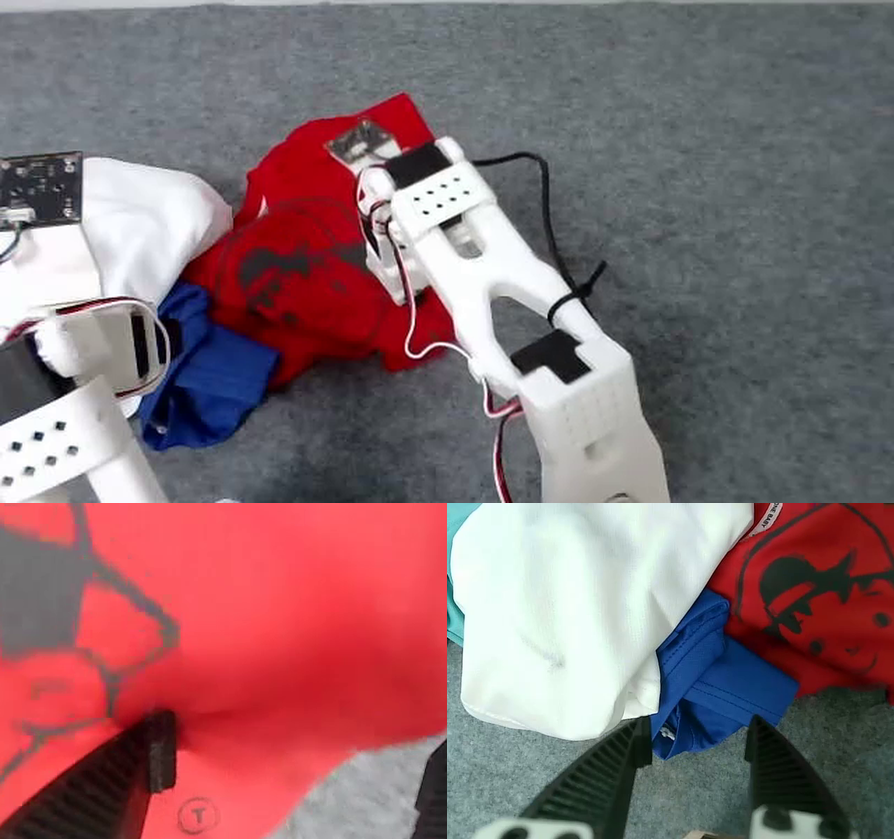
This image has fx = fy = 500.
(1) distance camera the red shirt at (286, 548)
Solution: 118 mm
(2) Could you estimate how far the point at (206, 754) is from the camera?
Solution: 151 mm
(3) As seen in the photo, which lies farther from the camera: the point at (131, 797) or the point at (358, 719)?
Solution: the point at (358, 719)
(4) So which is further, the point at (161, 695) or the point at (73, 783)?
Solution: the point at (161, 695)
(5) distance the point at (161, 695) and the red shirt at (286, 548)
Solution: 52 mm
